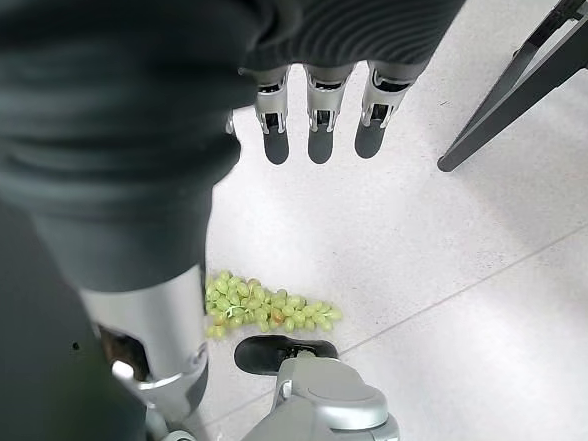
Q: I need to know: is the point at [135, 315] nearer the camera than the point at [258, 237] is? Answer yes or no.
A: yes
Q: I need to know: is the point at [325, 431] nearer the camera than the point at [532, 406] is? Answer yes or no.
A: yes
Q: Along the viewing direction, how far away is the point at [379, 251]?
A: 62.8 cm
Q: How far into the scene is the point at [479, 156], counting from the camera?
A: 67.0 cm
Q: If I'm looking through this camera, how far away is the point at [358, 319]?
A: 59.7 cm
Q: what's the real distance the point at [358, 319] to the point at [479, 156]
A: 41.2 cm
